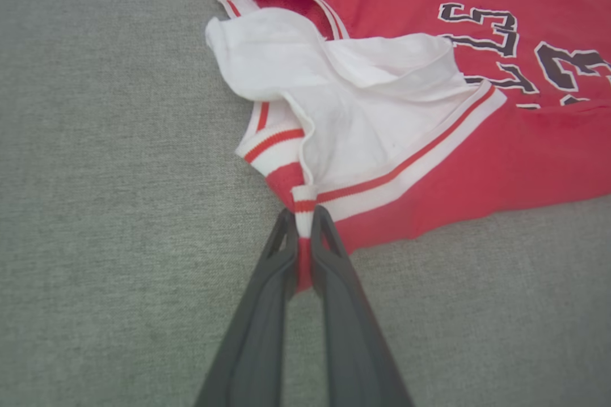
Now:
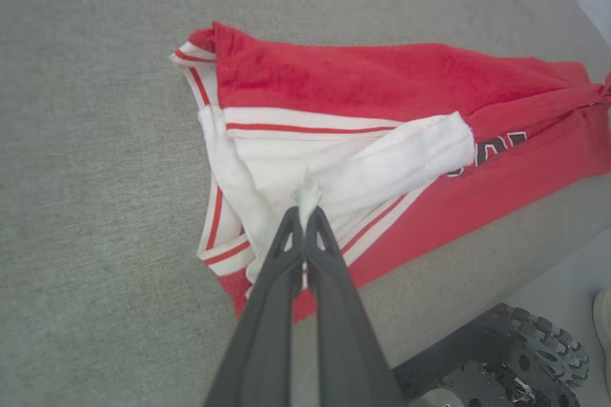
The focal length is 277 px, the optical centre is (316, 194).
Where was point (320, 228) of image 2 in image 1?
on the gripper
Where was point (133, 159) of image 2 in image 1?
[206, 203]
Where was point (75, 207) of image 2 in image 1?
[134, 254]
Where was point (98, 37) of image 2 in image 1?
[192, 60]
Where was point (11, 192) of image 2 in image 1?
[72, 226]
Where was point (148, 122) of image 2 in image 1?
[229, 161]
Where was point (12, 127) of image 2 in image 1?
[88, 152]
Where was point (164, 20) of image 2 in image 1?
hidden
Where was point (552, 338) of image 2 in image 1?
out of view
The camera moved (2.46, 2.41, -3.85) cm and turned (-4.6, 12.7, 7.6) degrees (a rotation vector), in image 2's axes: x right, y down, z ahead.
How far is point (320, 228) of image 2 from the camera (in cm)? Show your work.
In image 1: it moves with the camera, so can't triangulate
Estimated depth ≈ 9.4 cm
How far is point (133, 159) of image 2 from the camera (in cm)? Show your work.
In image 1: (206, 203)
Lens distortion: small
With the camera's turn undone = (206, 203) rotated by (4.6, -12.7, -7.6) degrees = (128, 201)
Shift in y = 201 - 159 = 42 px
Pixels from centre = 201 - 194 = 7 px
Depth = (focal length * move down - pixels from centre * move ahead) / shift = (277 * 2.41 - 7 * (-3.85)) / 42 = (667.57 - (-26.95)) / 42 = 694.52 / 42 = 16.5 cm
